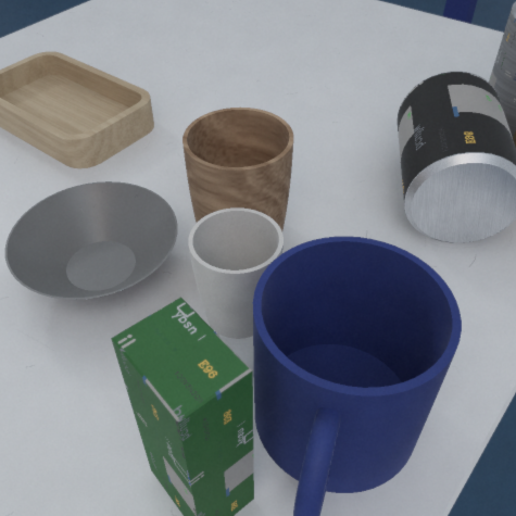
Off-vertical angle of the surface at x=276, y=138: 1°
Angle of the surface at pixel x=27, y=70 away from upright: 0°
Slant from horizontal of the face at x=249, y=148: 88°
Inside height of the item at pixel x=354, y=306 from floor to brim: 81 mm
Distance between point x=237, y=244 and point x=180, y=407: 169 mm
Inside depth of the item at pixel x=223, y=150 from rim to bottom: 76 mm
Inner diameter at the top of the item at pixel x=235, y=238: 47 mm
